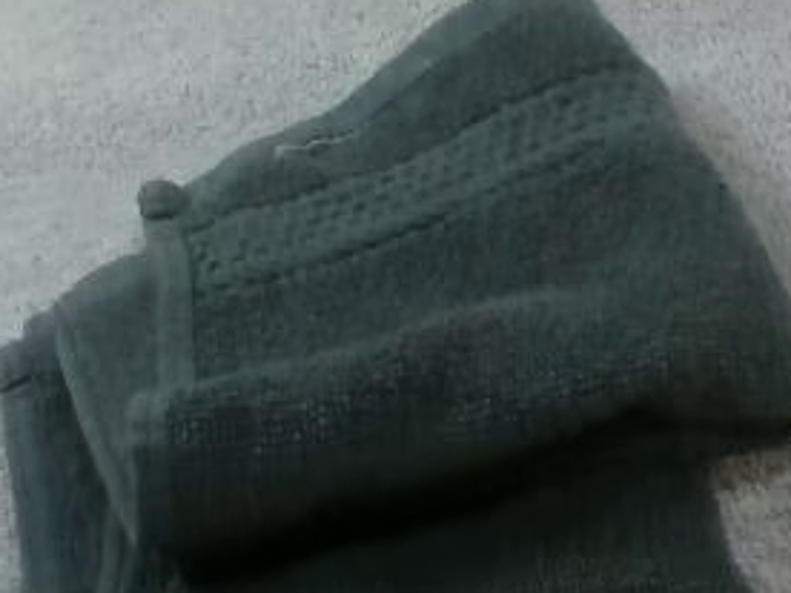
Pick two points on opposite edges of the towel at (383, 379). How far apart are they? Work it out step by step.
Actual size ≈ 17.9 cm
Opposite edges: (11, 471), (779, 282)
Apparent size = sqrt((779 - 11)^2 + (471 - 282)^2) = 791 px
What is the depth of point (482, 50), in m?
0.426
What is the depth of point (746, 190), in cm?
45.5
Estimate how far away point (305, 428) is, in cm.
34.0
